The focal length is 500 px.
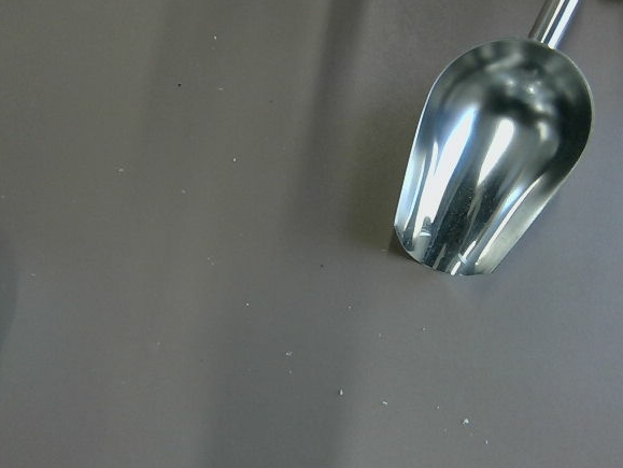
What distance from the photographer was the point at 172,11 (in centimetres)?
36.5

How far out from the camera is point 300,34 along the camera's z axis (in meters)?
0.352

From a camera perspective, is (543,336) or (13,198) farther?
(13,198)

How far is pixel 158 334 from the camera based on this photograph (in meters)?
0.342

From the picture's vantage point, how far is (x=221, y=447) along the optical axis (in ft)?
1.080

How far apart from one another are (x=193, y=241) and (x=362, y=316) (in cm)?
12.7

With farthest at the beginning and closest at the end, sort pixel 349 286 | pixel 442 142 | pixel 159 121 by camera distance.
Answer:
1. pixel 159 121
2. pixel 349 286
3. pixel 442 142

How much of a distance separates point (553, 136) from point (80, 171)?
12.62 inches

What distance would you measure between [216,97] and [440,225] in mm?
180

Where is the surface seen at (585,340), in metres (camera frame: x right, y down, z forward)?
(0.173, 0.067, 0.310)

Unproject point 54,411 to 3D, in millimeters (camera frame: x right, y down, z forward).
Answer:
(-176, 122, 345)

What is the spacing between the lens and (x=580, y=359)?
0.309 meters

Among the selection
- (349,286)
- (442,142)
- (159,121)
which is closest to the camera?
(442,142)

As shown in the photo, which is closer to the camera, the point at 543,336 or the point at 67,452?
the point at 543,336

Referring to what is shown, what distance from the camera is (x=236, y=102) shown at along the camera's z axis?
353mm

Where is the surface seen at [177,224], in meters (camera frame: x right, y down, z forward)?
(-0.094, -0.007, 0.349)

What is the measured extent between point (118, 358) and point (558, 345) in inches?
11.41

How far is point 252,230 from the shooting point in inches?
13.47

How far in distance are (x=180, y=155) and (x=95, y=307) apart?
121mm

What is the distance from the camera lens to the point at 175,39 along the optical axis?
0.363 metres

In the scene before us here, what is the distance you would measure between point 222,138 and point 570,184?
23.7cm

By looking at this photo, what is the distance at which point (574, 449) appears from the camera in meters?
0.305

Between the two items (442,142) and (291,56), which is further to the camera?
(291,56)
